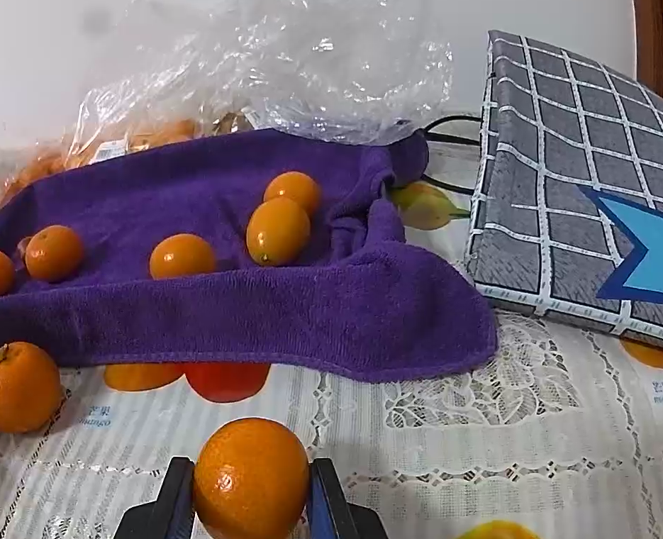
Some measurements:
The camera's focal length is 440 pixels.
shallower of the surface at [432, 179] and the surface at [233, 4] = the surface at [432, 179]
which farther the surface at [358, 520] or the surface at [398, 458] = the surface at [398, 458]
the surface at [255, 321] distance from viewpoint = 172 millimeters
